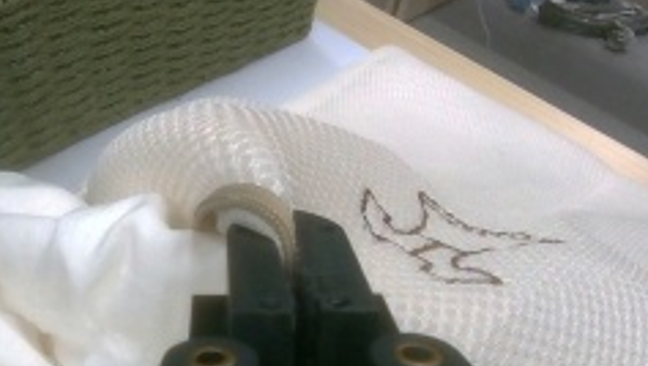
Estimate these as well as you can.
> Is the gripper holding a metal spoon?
No, it's gripping fabric.
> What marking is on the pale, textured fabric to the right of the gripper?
It has a dark brown stitched outline of a curving, pointed shape.
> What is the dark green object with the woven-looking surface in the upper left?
It looks like a woven basket or bin.
> Camera distance of the spot seen at x=17, y=274?
6 in
